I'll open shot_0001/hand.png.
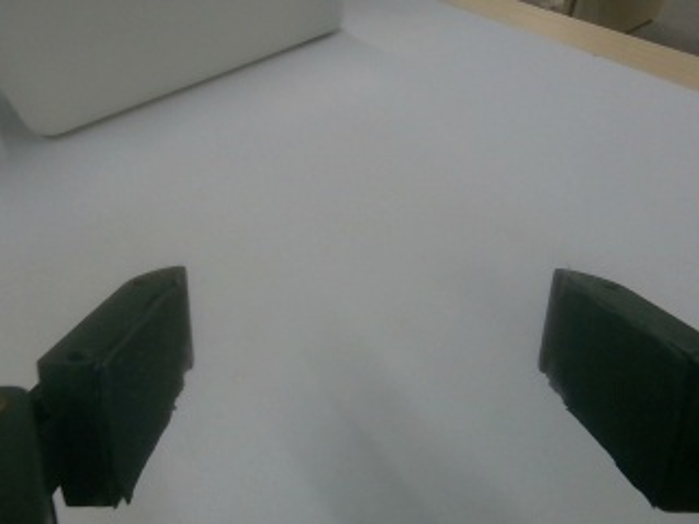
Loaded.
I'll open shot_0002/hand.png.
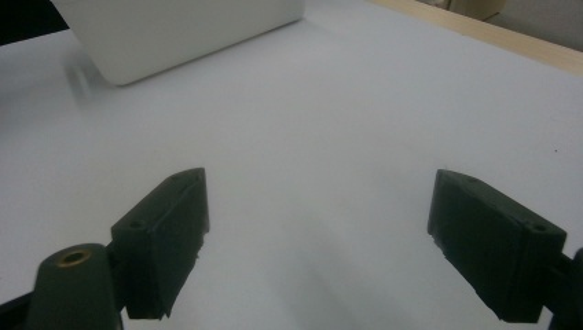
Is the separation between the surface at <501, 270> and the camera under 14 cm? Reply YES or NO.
YES
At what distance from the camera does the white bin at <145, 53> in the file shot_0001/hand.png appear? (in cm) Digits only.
30.9
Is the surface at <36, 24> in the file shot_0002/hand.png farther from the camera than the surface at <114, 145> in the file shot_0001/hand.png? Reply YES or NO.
YES
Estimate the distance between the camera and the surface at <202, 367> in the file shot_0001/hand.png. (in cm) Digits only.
19.4
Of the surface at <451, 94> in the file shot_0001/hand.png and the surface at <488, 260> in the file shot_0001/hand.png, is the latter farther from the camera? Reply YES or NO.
NO
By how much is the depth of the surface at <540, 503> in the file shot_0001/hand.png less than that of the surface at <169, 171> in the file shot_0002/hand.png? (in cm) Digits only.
7.8
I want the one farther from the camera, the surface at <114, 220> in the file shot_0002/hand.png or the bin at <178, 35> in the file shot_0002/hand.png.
bin at <178, 35> in the file shot_0002/hand.png
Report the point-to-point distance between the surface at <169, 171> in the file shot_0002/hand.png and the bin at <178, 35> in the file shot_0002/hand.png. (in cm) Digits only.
16.6
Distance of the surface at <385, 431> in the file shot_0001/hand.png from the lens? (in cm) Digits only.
17.5
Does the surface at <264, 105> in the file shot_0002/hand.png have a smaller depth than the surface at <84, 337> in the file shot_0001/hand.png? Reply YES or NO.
NO
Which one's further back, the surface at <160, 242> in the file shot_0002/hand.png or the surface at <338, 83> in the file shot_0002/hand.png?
surface at <338, 83> in the file shot_0002/hand.png
